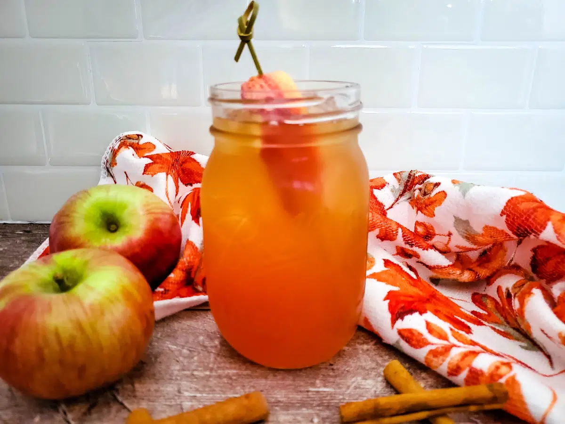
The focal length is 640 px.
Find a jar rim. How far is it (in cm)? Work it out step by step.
Location: (300, 92)
Edges: (210, 92), (359, 86)
Size in pixels = sqrt((359 - 210)^2 + (92 - 86)^2) = 149 px
True size: about 6.9 cm
Distance = focal length * true size / size in pixels = 640 * 6.9 / 149 = 29.6 cm
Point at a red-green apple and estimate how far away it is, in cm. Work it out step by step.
Location: (121, 227)
Edges: (58, 211), (180, 244)
Size in pixels = sqrt((180 - 58)^2 + (244 - 211)^2) = 126 px
True size: about 7.2 cm
Distance = focal length * true size / size in pixels = 640 * 7.2 / 126 = 36.6 cm
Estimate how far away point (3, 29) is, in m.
0.43
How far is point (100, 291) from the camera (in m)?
0.28
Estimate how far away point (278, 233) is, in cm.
28.4
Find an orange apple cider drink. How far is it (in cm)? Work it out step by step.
Location: (285, 217)
Edges: (282, 72), (287, 366)
Size in pixels = sqrt((287 - 282)^2 + (366 - 72)^2) = 294 px
True size: about 13.4 cm
Distance = focal length * true size / size in pixels = 640 * 13.4 / 294 = 29.2 cm
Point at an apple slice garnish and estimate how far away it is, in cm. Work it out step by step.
Location: (282, 139)
Edges: (266, 74), (305, 209)
Size in pixels = sqrt((305 - 266)^2 + (209 - 74)^2) = 141 px
True size: about 6.2 cm
Distance = focal length * true size / size in pixels = 640 * 6.2 / 141 = 28.1 cm
